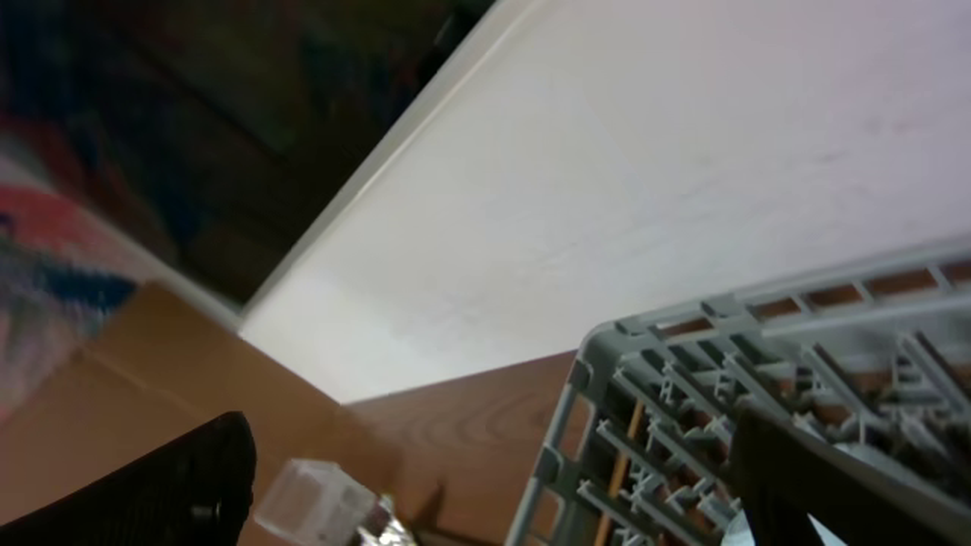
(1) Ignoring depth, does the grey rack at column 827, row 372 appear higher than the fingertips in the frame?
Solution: Yes.
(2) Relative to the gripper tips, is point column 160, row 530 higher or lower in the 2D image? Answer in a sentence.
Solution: In the 2D image, point column 160, row 530 appears lower than the gripper tips.
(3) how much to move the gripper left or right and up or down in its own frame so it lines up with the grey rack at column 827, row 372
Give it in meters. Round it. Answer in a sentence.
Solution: Aligning the claw with the grey rack at column 827, row 372 in the tool frame takes 0.23 m right and 0.12 m down.
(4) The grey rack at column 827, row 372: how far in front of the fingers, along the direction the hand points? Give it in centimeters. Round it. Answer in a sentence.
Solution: Along the tool axis, the grey rack at column 827, row 372 sits beyond the tool tip by 20 cm.
